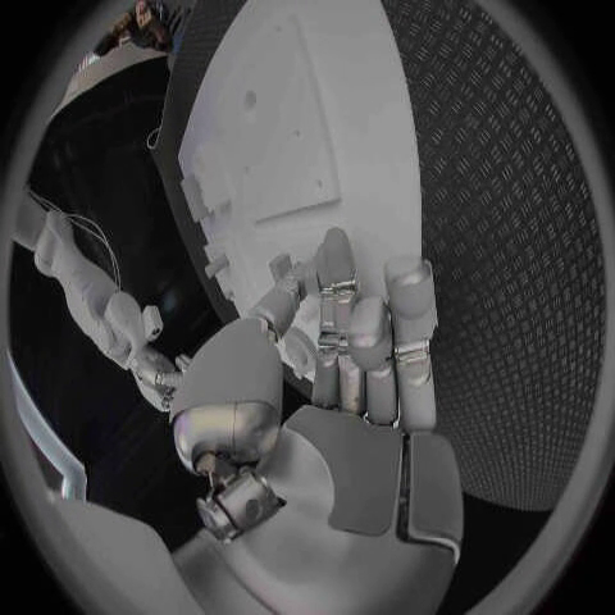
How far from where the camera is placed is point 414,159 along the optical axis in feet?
0.220

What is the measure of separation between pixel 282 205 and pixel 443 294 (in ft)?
0.427

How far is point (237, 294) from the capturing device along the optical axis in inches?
11.80

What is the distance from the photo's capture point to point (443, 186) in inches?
2.61

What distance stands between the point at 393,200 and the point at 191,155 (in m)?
0.307

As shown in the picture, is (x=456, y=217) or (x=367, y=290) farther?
(x=367, y=290)

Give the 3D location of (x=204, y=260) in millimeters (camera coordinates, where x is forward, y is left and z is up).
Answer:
(422, 292, 104)

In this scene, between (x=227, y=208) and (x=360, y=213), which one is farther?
(x=227, y=208)

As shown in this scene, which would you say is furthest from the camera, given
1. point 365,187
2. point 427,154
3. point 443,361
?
point 443,361

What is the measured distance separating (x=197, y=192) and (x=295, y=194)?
0.194 meters

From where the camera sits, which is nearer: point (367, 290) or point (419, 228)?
point (419, 228)

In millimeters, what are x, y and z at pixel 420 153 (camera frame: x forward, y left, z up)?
(65, -59, 65)

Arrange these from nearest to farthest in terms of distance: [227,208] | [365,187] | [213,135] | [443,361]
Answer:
[365,187] < [443,361] < [213,135] < [227,208]

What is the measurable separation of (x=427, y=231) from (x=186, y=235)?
1.997 feet

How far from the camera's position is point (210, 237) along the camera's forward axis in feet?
0.964

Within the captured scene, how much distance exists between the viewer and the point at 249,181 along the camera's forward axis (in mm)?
140

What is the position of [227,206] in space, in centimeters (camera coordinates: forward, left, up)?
(20.1, 11.0, 10.8)

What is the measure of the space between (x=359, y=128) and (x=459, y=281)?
0.093m

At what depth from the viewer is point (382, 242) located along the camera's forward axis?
0.102 m

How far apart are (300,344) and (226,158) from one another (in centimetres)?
20.3

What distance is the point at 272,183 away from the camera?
0.124 m

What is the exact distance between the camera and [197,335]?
3.936 ft

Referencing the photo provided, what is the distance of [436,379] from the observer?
0.125 meters
